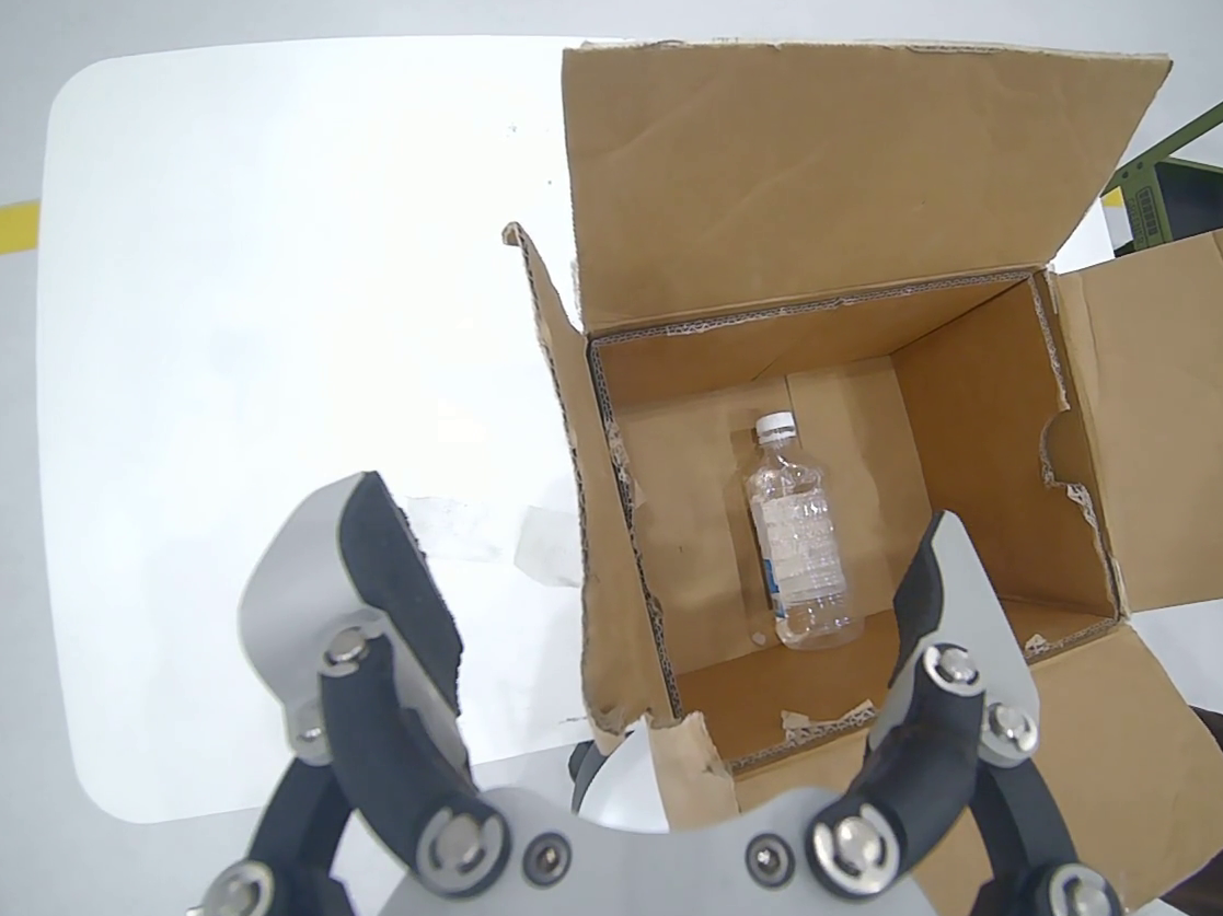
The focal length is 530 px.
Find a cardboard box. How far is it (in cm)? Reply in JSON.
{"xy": [831, 234], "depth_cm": 25.8}
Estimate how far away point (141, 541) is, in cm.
35.1
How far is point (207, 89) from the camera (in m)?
0.379
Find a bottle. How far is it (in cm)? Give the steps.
Location: (802, 568)
Endpoints: (758, 541), (831, 522)
Apparent size = sqrt((831 - 758)**2 + (541 - 522)**2) = 75 px
Actual size ~ 5.9 cm
Distance from the camera = focal length * actual size / apparent size = 530 * 5.9 / 75 = 41.7 cm
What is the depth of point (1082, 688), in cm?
29.3
